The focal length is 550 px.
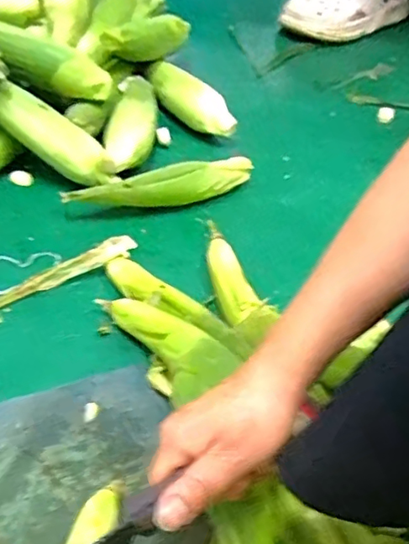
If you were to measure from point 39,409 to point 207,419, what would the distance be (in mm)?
217

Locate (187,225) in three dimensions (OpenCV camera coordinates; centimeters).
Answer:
(-2.3, -5.2, 70.9)

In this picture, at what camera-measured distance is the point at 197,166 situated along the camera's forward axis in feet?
2.34

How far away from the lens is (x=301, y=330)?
329 mm

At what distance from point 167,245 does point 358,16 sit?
71.8cm

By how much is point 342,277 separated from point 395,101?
73.1cm

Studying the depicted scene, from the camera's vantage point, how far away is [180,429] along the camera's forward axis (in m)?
0.32

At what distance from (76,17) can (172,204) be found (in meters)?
0.29

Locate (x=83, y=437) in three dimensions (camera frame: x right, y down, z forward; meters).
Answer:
(-0.104, 0.143, 0.452)

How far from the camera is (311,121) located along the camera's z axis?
3.005 ft

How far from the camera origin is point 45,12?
2.759 ft

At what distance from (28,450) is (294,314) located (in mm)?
255

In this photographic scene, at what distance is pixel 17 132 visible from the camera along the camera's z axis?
72.2 centimetres

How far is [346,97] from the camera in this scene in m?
0.99

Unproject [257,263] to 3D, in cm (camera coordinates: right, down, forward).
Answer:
(6.0, -0.4, 65.9)

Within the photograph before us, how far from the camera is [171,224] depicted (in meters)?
0.71

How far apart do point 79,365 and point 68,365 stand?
0.01 m

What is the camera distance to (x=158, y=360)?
0.53m
